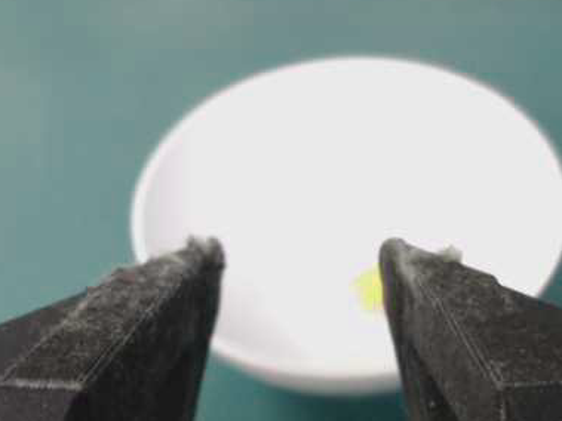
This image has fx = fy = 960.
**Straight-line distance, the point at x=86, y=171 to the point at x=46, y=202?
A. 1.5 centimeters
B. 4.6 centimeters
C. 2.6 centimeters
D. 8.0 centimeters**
C

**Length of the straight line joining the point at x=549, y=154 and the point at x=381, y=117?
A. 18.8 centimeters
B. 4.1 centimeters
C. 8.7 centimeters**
C

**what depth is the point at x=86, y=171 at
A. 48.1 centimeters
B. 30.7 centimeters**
A

